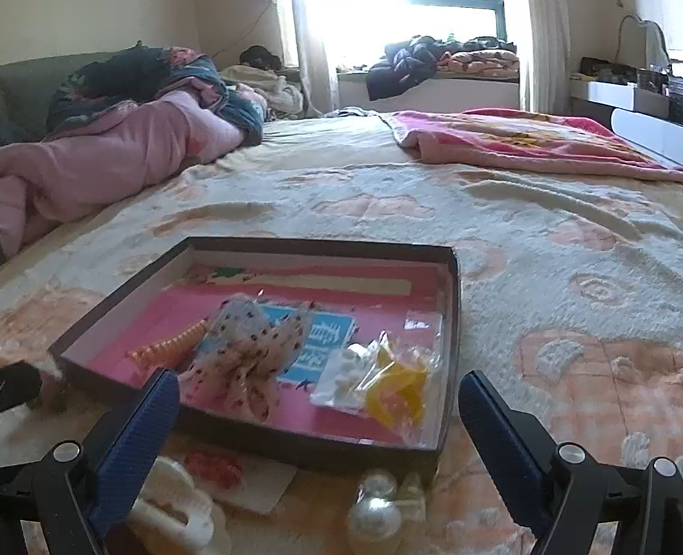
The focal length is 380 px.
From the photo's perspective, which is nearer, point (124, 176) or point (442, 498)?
point (442, 498)

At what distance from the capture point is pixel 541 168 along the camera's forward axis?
2.217 feet

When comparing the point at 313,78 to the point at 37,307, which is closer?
the point at 37,307

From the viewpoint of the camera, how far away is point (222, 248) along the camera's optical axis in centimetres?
41.5

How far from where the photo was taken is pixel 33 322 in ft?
1.135

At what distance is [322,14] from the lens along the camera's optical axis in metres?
2.176

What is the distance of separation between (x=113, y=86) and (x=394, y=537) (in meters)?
1.451

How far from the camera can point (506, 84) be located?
2353 mm

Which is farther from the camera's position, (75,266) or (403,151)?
(403,151)

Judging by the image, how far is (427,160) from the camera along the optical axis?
725 mm

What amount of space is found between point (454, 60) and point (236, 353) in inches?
112.54

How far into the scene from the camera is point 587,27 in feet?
6.315

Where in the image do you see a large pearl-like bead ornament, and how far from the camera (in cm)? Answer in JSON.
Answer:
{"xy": [377, 520], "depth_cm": 13.5}

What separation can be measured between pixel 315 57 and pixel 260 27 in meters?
0.553

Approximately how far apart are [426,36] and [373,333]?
299.4cm

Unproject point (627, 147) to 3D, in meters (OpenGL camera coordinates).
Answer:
(0.884, 0.390, -0.852)

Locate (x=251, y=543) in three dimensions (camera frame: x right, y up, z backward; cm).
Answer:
(-4.2, -13.3, -14.9)

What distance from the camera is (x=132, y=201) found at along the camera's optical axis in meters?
0.740
